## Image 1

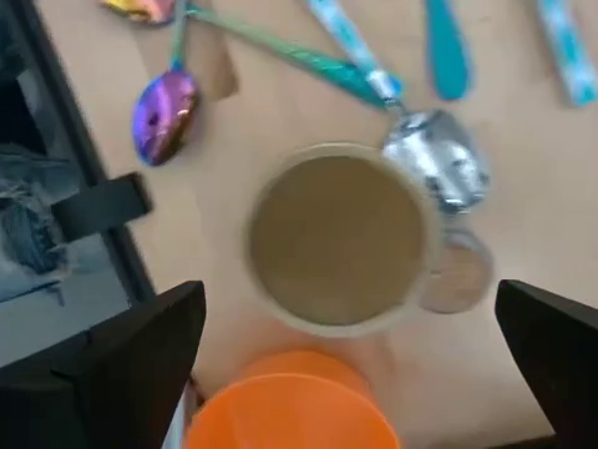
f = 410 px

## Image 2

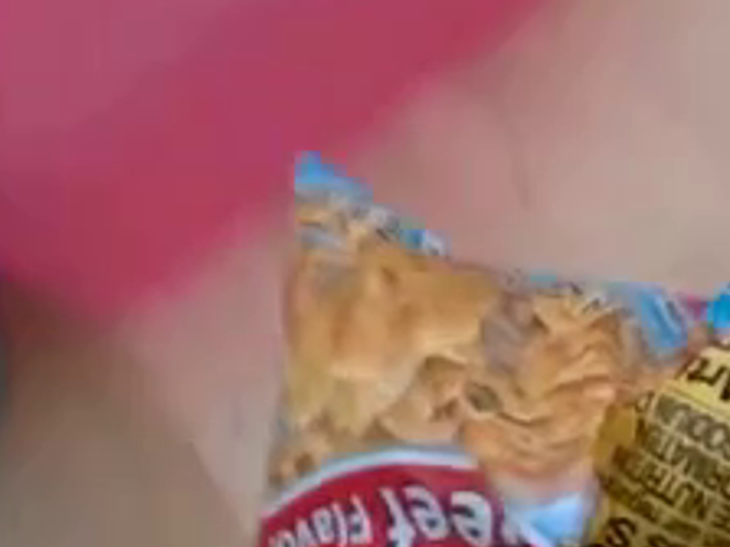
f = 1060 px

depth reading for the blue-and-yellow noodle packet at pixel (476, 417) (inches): 4.6
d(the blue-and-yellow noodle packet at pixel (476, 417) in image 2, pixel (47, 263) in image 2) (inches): 6.8
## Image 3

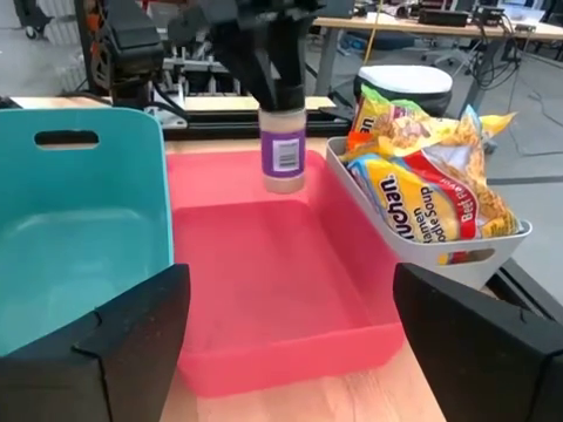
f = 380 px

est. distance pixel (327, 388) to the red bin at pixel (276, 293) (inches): 3.9
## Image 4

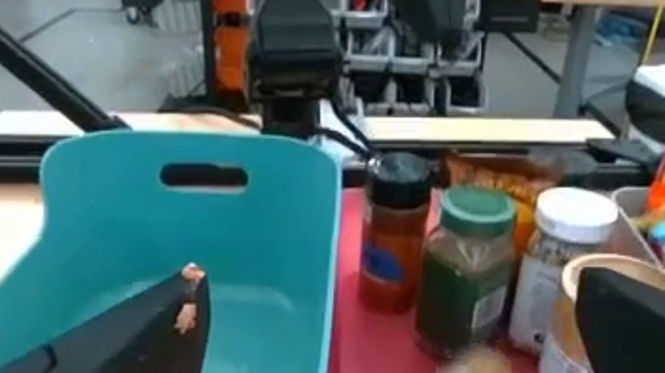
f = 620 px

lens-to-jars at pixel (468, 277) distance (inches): 14.2
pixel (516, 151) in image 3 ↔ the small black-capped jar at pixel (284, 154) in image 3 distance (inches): 118.4
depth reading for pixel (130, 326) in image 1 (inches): 3.0
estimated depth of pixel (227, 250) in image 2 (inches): 11.5
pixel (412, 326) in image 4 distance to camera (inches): 16.6
